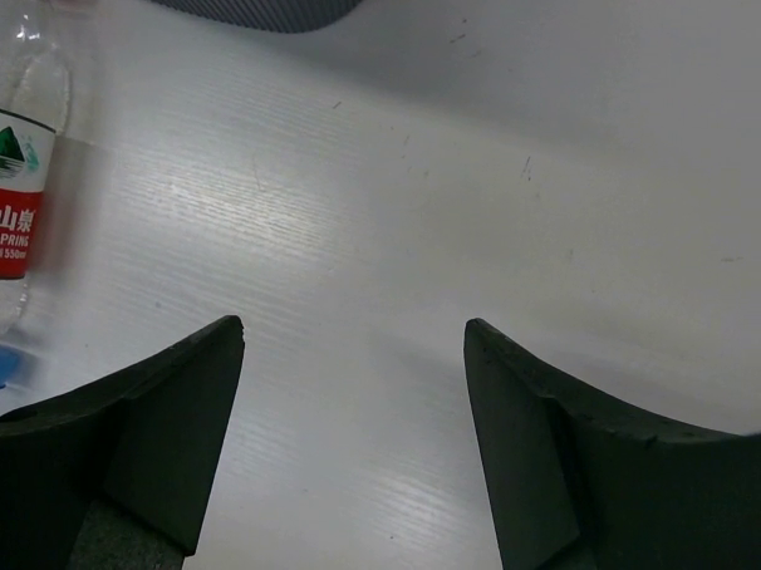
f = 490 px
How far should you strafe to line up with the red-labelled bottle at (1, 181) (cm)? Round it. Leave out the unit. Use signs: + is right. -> -19
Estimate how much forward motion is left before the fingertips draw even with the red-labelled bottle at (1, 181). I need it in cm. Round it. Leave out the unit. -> 12
